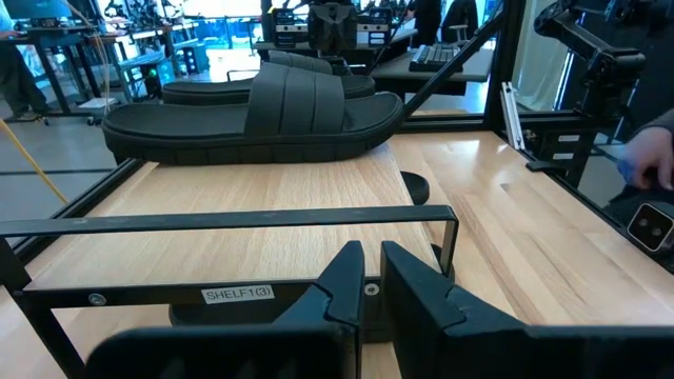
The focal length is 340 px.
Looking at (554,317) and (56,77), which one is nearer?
(554,317)

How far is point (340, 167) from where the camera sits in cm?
27.7

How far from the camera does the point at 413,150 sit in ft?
2.203

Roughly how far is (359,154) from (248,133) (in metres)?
0.093

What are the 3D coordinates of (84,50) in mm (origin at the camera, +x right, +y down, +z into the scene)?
(-2614, -1465, 3456)

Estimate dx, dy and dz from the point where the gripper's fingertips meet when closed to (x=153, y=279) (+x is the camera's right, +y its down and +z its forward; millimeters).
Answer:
(-98, 22, 50)

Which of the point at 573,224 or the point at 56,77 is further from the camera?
the point at 56,77

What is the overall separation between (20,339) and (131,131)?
0.211 m

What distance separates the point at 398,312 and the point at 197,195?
209 mm

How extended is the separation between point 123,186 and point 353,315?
58.5 cm

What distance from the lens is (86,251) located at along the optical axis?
6.87 inches

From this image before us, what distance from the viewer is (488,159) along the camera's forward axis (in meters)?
0.623

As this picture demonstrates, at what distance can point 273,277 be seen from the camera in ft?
0.525

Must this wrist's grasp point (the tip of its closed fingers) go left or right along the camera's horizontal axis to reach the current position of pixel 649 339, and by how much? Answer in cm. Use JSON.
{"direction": "right", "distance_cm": 2.2}

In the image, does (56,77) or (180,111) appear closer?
(180,111)

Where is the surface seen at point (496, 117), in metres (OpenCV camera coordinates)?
(0.336, -0.162, 0.728)

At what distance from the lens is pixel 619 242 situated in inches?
15.83

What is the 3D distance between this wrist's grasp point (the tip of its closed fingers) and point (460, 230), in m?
0.357

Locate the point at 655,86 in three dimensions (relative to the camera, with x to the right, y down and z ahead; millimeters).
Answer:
(2325, -782, 2490)

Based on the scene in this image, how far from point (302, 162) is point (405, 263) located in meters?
0.210

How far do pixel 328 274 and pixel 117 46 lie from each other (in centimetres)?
441.8

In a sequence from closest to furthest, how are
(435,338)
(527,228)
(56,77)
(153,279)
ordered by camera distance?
1. (435,338)
2. (153,279)
3. (527,228)
4. (56,77)

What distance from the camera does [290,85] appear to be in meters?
0.279

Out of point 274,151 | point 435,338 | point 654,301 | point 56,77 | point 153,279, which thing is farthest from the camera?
point 56,77

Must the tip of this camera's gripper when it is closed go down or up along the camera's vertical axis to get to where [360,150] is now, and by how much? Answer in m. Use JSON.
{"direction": "up", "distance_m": 0.055}

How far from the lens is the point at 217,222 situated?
0.144 m

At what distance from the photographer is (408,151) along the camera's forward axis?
66.6cm
